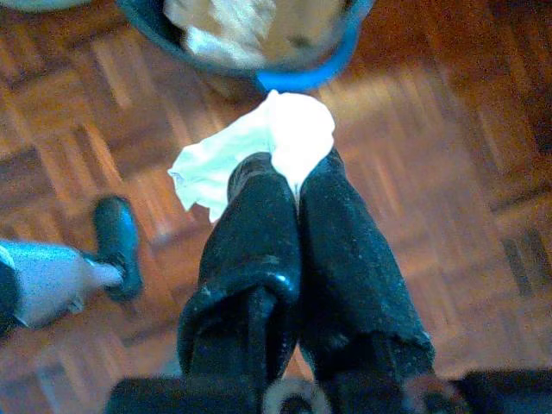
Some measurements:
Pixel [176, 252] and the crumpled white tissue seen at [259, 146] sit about 0.591 m from each other.
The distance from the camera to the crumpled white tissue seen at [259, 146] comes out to 0.091 m.
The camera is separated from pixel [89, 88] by 0.623 m.
